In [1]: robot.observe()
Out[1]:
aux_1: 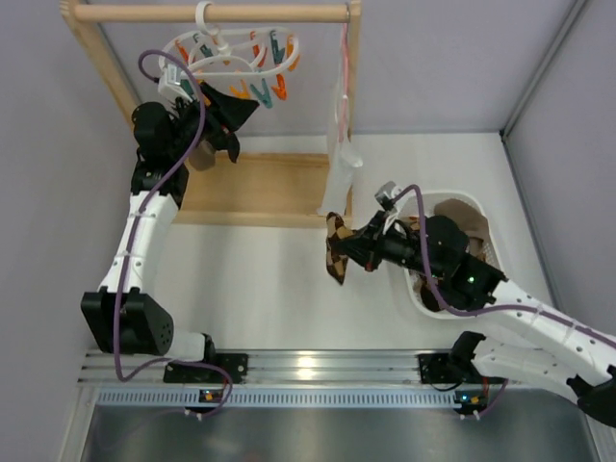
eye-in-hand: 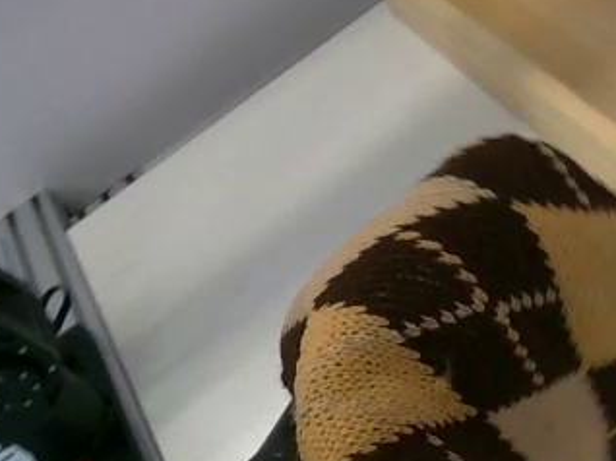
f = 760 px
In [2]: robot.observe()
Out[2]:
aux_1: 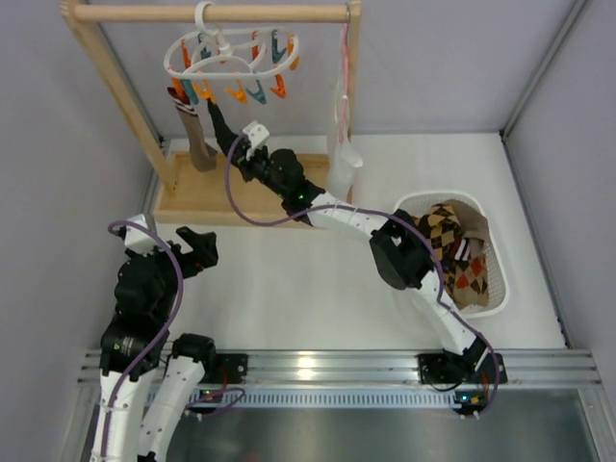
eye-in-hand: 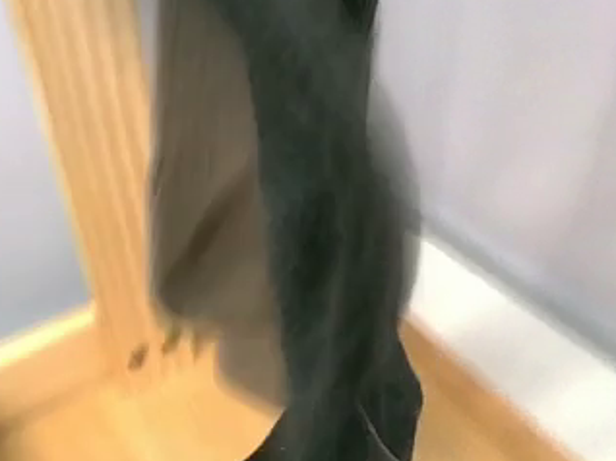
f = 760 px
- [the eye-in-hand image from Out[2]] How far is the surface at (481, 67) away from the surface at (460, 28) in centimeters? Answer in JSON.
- {"estimate_cm": 2.9}
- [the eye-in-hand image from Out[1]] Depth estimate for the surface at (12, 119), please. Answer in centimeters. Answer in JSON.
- {"estimate_cm": 72.6}
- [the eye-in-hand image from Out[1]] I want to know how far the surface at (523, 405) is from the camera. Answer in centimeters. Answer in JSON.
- {"estimate_cm": 12.5}
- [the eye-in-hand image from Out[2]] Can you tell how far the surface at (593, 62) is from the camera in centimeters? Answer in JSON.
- {"estimate_cm": 43.1}
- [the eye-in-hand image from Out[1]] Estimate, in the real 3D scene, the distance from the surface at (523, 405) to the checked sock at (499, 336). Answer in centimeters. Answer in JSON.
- {"estimate_cm": 1.5}
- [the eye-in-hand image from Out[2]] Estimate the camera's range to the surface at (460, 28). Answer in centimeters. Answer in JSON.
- {"estimate_cm": 50.3}
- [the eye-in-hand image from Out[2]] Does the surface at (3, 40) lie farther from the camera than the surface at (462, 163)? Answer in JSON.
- {"estimate": false}
